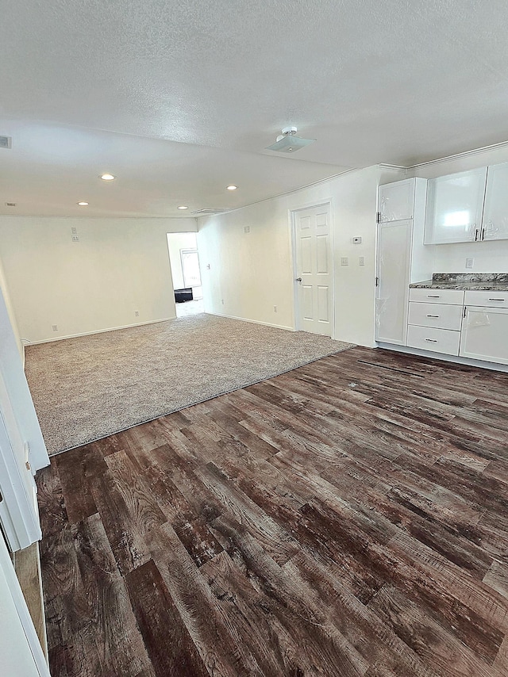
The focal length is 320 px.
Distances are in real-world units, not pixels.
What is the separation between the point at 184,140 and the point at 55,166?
147cm

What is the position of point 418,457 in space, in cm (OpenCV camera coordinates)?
(110, 80, 217)

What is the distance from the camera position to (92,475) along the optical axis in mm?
2213

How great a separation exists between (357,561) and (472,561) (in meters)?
0.51

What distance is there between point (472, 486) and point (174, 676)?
5.78 feet

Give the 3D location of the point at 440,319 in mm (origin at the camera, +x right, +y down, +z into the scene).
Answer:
(2184, -227, 3787)

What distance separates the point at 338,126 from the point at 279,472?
2.68 m

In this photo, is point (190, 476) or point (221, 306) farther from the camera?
point (221, 306)

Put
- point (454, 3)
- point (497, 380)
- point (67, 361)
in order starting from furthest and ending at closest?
point (67, 361) > point (497, 380) > point (454, 3)

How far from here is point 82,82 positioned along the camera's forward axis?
1.73m

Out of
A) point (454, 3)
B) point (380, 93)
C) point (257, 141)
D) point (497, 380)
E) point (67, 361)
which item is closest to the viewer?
point (454, 3)

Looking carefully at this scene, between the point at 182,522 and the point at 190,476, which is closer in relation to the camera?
the point at 182,522

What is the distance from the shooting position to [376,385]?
10.9 feet

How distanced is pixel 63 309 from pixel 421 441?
645 centimetres

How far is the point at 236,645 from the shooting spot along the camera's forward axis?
118 centimetres

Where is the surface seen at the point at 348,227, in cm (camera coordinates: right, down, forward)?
(132, -155, 450)

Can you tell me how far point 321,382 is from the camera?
3484 millimetres

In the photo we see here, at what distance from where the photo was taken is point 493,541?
1.54 metres

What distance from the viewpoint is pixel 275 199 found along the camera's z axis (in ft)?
18.2

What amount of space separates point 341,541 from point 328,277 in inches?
163

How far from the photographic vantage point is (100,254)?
21.6 feet

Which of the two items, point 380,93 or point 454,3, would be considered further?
point 380,93

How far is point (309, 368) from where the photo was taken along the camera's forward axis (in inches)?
156
